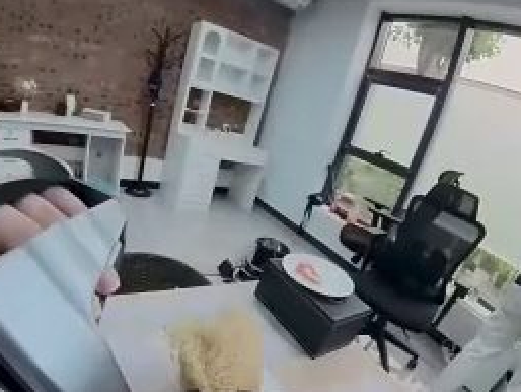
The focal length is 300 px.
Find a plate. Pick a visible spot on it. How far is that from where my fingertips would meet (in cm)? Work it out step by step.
Where the fingertips would meet: pixel (204, 387), depth ≈ 10.7 cm
Plate: pixel (319, 275), depth ≈ 60.0 cm
Ahead = object depth - fingertip depth = 60.0 - 10.7 = 49.3 cm
Right of the fingertips ≈ 20.1 cm
Down from the fingertips ≈ 1.0 cm
Total distance = √(ahead² + right² + down²) = √(49.3² + 20.1² + 1.0²) = 53.2 cm
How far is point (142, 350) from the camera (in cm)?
46.4
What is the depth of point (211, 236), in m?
2.889
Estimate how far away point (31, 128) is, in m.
2.280
